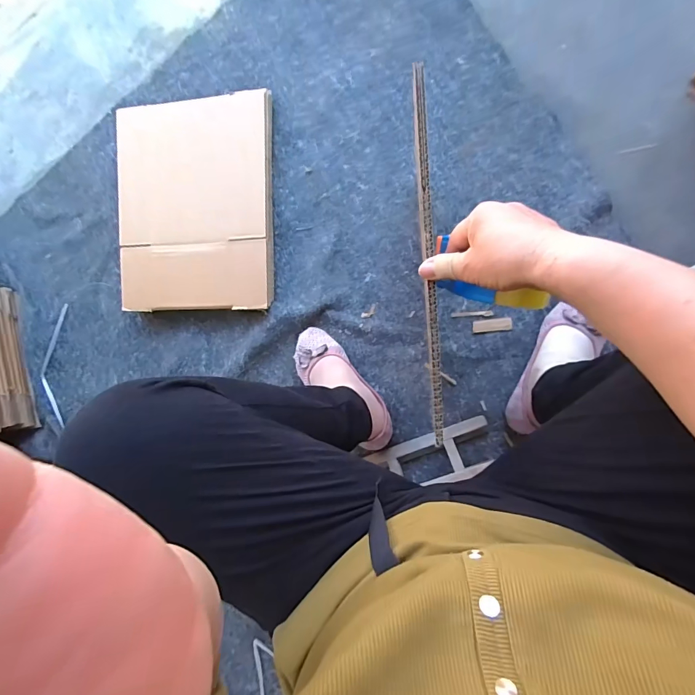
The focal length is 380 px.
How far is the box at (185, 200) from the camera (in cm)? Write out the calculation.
Edges: (194, 99), (194, 309)
Real size ~ 40.2 cm
Size in the image = 309 - 99 = 210 px
Distance = focal length * real size / size in the image = 380 * 40.2 / 210 = 72.7 cm
